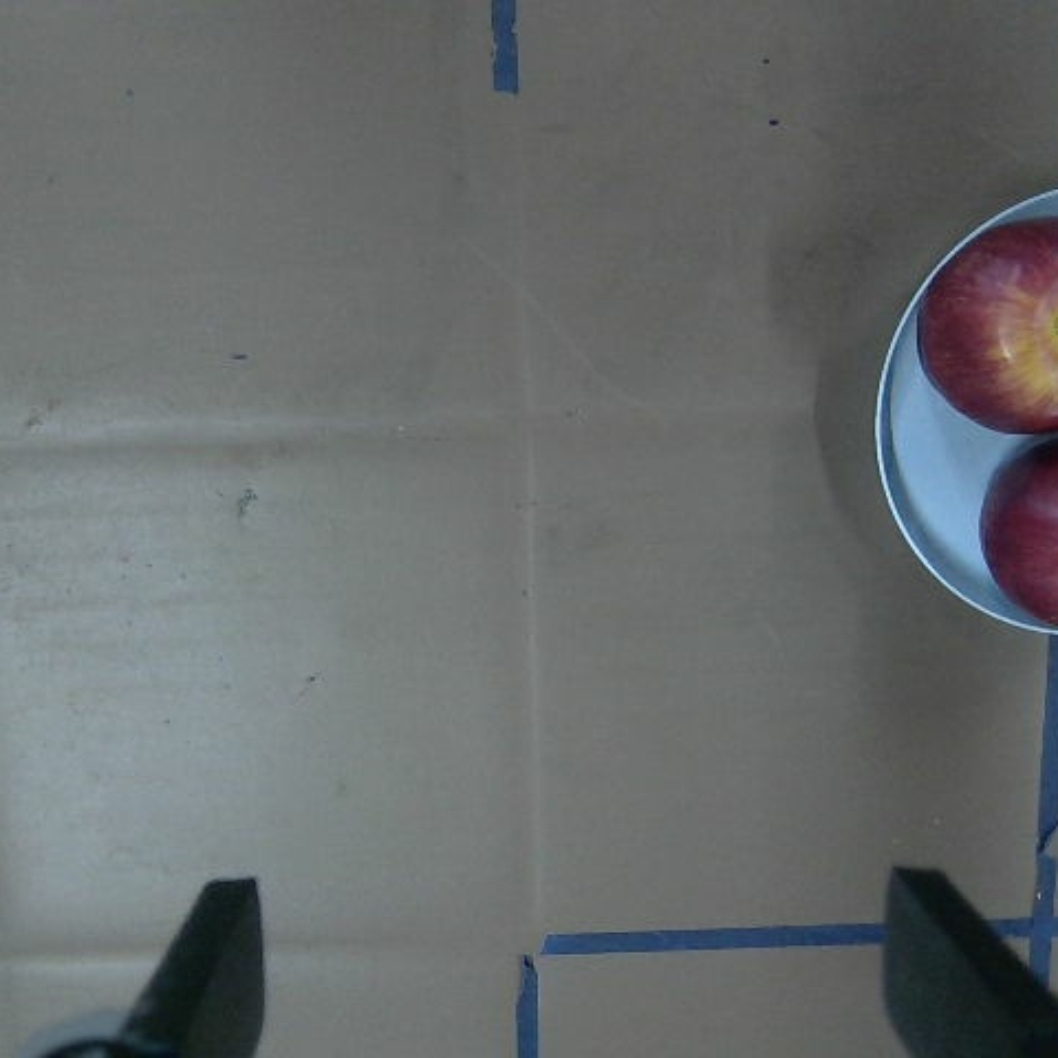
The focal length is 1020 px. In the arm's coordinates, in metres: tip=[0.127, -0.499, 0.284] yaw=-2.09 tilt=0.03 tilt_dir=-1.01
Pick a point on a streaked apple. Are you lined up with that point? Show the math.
Streaked apple: pixel (1039, 318)
Spot straight below the gripper: (517, 615)
Error right in the picture ≈ 0.179 m
Error up in the picture ≈ 0.112 m
Picture right, in the arm's axes = (cos(yaw), sin(yaw)) = (cos(-2.09), sin(-2.09)) = (-0.496, -0.868)
Picture up, in the arm's axes = (-sin(yaw), cos(yaw)) = (0.868, -0.496)
Move = error right * picture right + error up * picture up = 0.179 * (-0.496, -0.868) + 0.112 * (0.868, -0.496) = (0.008, -0.211) m
Goal = tip + move = (0.127, -0.499) + (0.008, -0.211) = (0.135, -0.710) m
Distance to move = sqrt(0.008^2 + (-0.211)^2) = 0.211 m
Lined up (within 0.02 m)? 0.211 >= 0.02, so no
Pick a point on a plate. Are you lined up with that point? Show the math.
Plate: pixel (940, 457)
Spot straight below the gripper: (517, 615)
Error right in the picture ≈ 0.173 m
Error up in the picture ≈ 0.064 m
Picture right, in the arm's axes = (cos(yaw), sin(yaw)) = (cos(-2.09), sin(-2.09)) = (-0.496, -0.868)
Picture up, in the arm's axes = (-sin(yaw), cos(yaw)) = (0.868, -0.496)
Move = error right * picture right + error up * picture up = 0.173 * (-0.496, -0.868) + 0.064 * (0.868, -0.496) = (-0.030, -0.182) m
Goal = tip + move = (0.127, -0.499) + (-0.030, -0.182) = (0.097, -0.681) m
Distance to move = sqrt((-0.030)^2 + (-0.182)^2) = 0.184 m
Lined up (within 0.02 m)? 0.184 >= 0.02, so no
